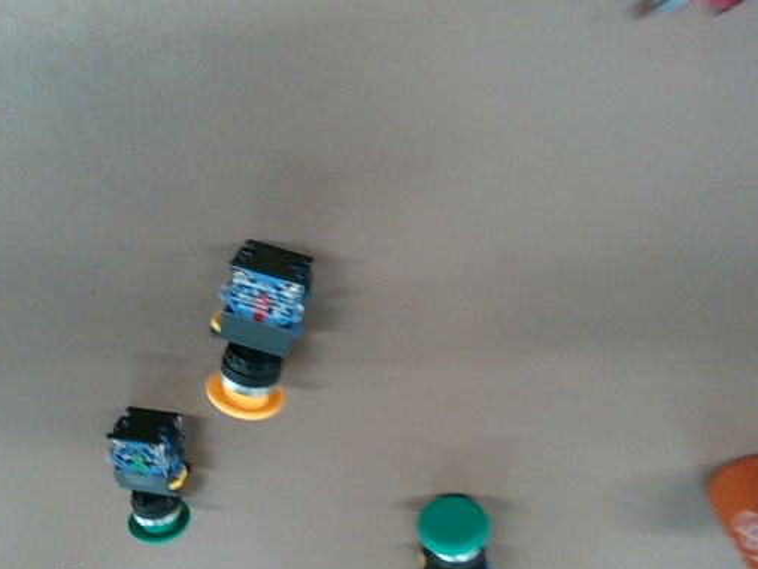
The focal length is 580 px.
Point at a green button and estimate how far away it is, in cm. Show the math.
Location: (452, 521)
Opposite edges: (418, 526), (490, 526)
Apparent size = 490 - 418 = 72 px
True size ≈ 3.8 cm
Depth = focal length × true size / apparent size = 580 × 3.8 / 72 = 30.6 cm
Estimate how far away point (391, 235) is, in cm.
25.1
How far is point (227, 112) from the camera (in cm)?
23.5
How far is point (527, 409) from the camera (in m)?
0.286
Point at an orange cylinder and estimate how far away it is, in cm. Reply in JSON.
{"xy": [737, 489], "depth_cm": 27.2}
